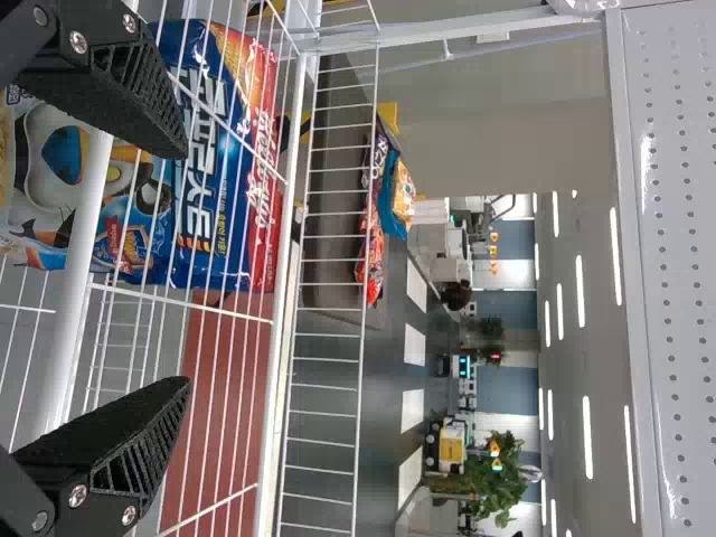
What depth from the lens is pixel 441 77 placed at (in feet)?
5.407

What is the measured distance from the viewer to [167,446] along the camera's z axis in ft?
0.495

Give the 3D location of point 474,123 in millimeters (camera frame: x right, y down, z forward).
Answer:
(428, -546, 1681)

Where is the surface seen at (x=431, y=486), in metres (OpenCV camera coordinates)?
(1.077, 3.482, 6.915)

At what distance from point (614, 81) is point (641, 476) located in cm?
36.9

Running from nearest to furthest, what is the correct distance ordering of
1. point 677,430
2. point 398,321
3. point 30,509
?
point 30,509 → point 677,430 → point 398,321

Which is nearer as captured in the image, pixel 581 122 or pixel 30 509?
pixel 30 509

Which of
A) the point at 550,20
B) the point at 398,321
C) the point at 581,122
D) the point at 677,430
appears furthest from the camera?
the point at 398,321

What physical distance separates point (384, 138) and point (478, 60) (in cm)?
49.5

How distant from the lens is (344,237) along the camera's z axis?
4.082 feet

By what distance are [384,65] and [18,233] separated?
1.543 metres

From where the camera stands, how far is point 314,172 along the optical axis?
1.106 meters

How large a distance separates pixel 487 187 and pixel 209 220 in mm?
1926

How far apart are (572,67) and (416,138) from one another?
601mm

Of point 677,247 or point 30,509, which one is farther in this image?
point 677,247

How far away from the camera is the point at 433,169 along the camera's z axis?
6.691 ft

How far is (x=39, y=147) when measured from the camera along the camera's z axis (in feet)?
1.344

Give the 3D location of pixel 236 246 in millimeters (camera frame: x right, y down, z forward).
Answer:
(-131, -20, 456)

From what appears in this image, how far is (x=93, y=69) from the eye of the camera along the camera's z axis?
11.8cm

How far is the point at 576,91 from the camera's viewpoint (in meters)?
1.523

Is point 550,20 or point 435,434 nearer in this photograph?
point 550,20

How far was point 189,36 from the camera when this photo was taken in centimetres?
42.4

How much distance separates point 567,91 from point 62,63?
67.71 inches
